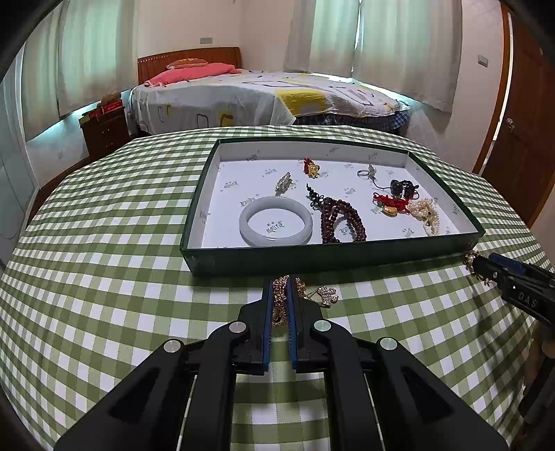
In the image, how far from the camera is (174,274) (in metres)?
0.16

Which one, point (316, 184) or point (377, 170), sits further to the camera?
point (377, 170)

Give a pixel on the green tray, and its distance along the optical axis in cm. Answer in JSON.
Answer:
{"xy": [312, 258], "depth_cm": 15.5}

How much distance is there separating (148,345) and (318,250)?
14.2 centimetres

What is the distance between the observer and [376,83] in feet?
4.23

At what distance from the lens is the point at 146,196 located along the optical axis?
0.774 ft

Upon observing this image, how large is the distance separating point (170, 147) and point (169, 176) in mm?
124

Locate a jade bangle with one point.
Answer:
[276, 226]

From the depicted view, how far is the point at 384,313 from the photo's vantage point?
0.14 metres

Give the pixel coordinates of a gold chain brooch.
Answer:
(321, 295)

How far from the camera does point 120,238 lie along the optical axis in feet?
0.60

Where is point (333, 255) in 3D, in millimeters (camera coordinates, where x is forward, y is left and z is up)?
(155, -39, -17)

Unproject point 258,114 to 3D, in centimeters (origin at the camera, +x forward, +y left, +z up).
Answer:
(55.4, 6.5, 34.5)

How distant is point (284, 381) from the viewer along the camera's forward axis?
0.11m

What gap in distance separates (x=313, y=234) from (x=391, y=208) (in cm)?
11.0

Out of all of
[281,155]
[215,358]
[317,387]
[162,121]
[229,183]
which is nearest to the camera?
[215,358]

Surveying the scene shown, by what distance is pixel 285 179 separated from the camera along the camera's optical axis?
0.834ft

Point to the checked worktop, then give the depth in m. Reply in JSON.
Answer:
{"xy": [104, 243], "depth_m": 0.175}

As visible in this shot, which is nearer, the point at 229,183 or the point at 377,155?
the point at 229,183

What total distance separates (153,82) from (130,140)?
0.60 m

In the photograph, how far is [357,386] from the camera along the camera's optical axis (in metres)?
0.05
